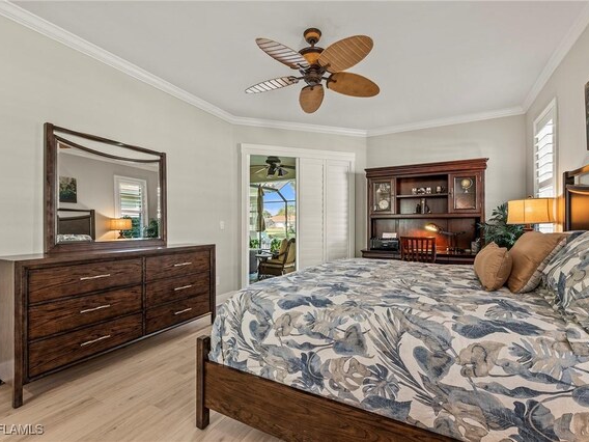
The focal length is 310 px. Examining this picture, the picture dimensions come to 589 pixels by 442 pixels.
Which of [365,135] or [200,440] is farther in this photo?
[365,135]

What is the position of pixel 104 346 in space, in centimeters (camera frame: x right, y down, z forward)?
(-144, 95, 240)

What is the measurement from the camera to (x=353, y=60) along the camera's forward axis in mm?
2168

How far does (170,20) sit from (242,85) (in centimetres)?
114

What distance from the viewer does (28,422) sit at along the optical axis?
1807mm

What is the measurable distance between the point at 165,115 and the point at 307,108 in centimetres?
170

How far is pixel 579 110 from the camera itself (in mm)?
2379

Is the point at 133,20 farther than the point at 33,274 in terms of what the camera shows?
Yes

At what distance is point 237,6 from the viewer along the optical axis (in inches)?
87.2

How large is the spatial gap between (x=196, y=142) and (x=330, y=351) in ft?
10.9

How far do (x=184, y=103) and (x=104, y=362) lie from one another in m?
2.83

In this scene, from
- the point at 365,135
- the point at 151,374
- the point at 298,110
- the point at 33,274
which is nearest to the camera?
the point at 33,274

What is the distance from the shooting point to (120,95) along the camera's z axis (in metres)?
3.06

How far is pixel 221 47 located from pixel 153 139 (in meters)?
1.27

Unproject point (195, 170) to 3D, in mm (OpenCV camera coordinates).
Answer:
(-1227, -627, 3910)

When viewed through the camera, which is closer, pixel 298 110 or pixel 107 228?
pixel 107 228

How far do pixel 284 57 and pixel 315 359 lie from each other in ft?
6.52

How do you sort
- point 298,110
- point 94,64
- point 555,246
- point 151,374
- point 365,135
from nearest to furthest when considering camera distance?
point 555,246
point 151,374
point 94,64
point 298,110
point 365,135

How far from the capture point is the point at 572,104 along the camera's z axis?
2487 mm

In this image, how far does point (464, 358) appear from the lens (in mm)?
1097

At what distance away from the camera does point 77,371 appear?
2.41 meters

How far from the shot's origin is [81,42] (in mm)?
2673

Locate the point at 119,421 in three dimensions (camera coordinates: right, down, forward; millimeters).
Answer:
(-995, 1146, 1806)
